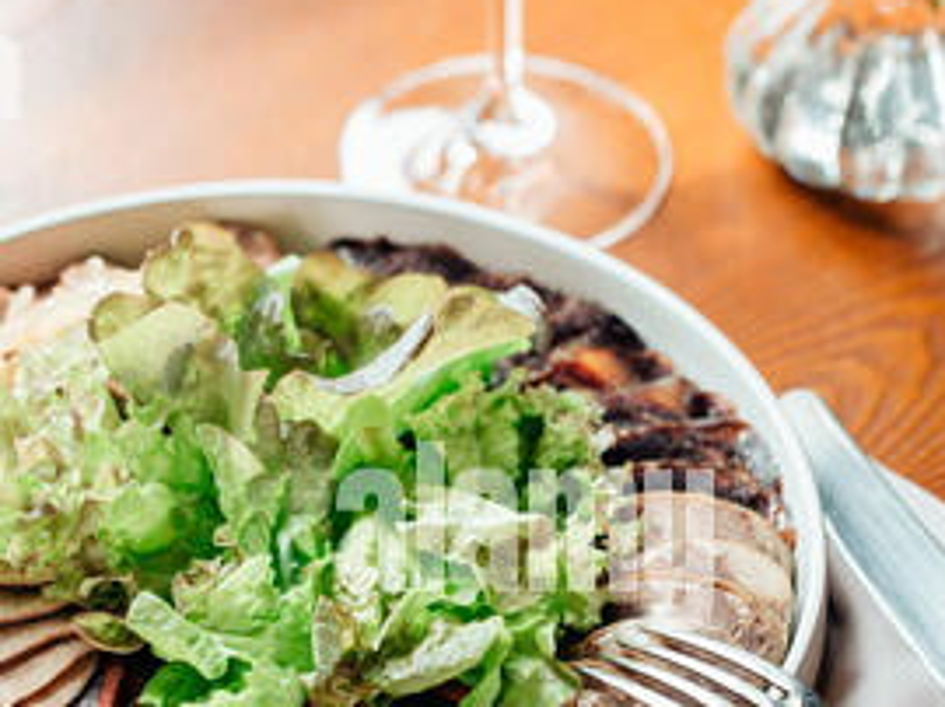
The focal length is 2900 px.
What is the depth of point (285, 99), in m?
0.84
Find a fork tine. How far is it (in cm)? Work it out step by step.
Position in the image: (726, 652)
Edges: (645, 621), (796, 684)
Apparent size = √((796 - 645)² + (684 - 621)²) = 164 px
True size ≈ 3.4 cm
Depth = focal length × true size / apparent size = 2900 × 3.4 / 164 = 60.1 cm
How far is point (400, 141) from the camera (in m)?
0.82
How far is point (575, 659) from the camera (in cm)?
63.1
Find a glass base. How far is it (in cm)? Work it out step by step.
Position in the image: (519, 159)
Edges: (344, 127), (670, 166)
Apparent size = √((670 - 344)² + (166 - 127)²) = 328 px
True size ≈ 9.3 cm
Depth = focal length × true size / apparent size = 2900 × 9.3 / 328 = 82.2 cm
